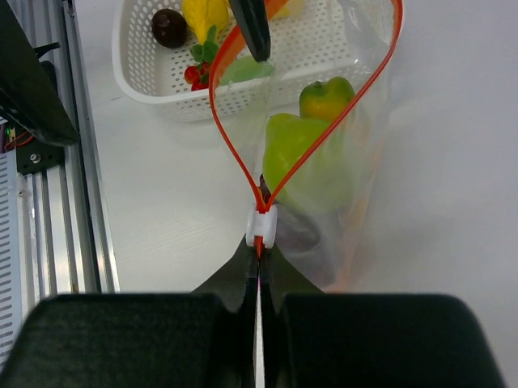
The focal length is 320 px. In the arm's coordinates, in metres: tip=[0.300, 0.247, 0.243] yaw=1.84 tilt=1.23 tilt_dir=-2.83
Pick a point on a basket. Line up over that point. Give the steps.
Basket: at (148, 69)
Spot straight below the gripper: (258, 238)
Gap right in the picture ≈ -0.190 m
Gap up in the picture ≈ 0.303 m
Picture right, in the arm's axes = (cos(yaw), sin(yaw)) = (cos(1.84), sin(1.84)) = (-0.266, 0.964)
Picture up, in the arm's axes = (-sin(yaw), cos(yaw)) = (-0.964, -0.266)
Move = gap right × picture right + gap up × picture up = -0.190 × (-0.266, 0.964) + 0.303 × (-0.964, -0.266) = (-0.242, -0.264) m
Target = tip + move = (0.300, 0.247) + (-0.242, -0.264) = (0.058, -0.017) m
Length of the move = √((-0.242)² + (-0.264)²) = 0.358 m
Lined up to begin with (within 0.02 m)? 0.358 ≥ 0.02, so no
